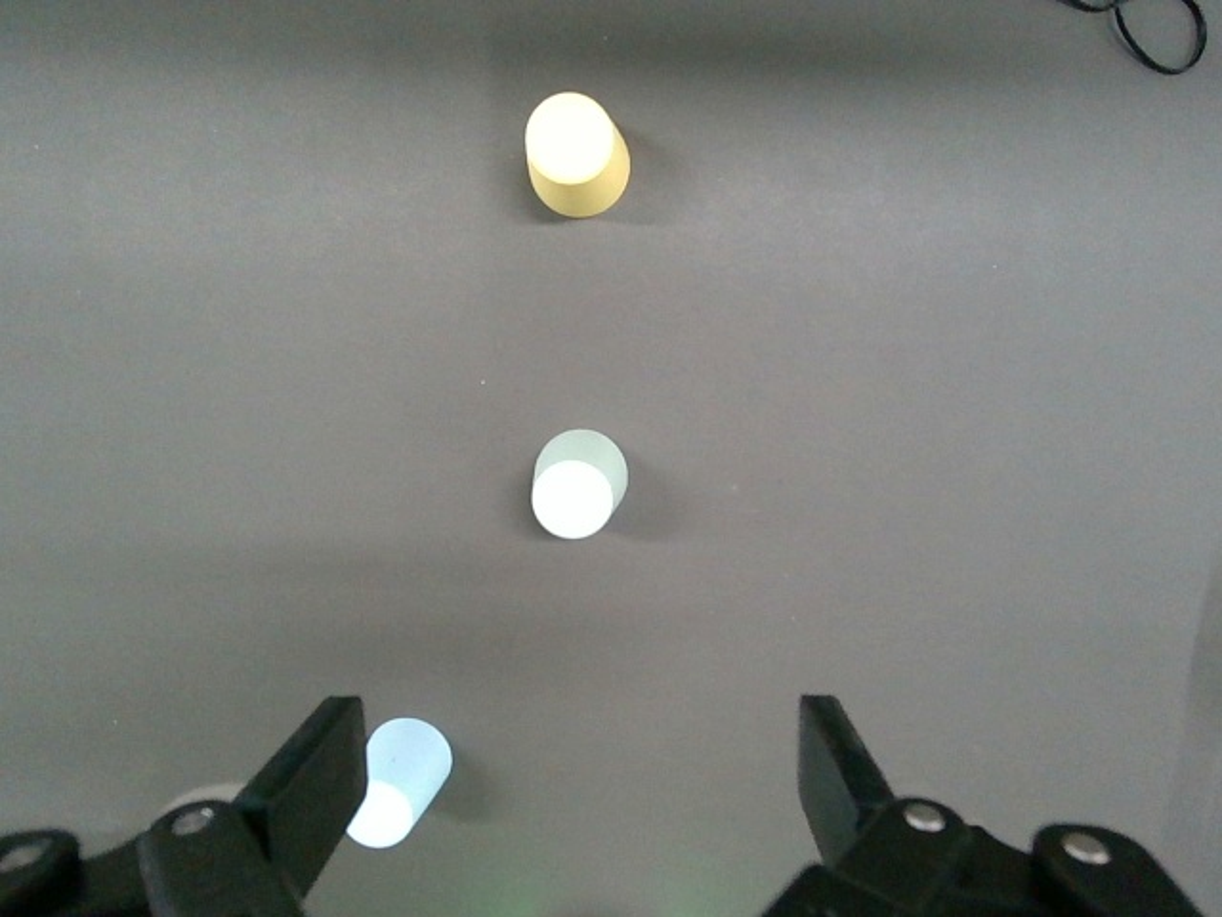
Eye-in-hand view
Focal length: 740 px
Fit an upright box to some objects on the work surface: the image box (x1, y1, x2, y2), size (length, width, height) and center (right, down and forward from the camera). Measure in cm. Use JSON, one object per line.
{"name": "yellow cylinder", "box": [525, 92, 630, 218], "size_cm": [6.5, 6.4, 9.2], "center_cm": [-2.1, -20.2, 51.0]}
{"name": "light blue cylinder", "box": [531, 430, 628, 541], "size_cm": [6.5, 6.4, 8.8], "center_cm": [-2.4, 1.3, 54.9]}

